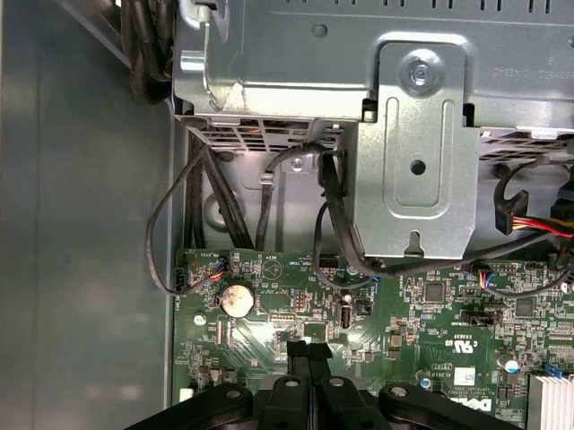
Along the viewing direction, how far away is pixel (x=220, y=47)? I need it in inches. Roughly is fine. 4 inches
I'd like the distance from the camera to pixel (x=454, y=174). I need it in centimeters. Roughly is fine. 14 centimeters
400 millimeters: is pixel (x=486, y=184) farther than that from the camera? No
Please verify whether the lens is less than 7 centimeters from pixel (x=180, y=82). No
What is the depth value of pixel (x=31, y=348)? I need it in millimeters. 98 millimeters
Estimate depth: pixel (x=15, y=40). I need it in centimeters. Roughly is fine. 9 centimeters
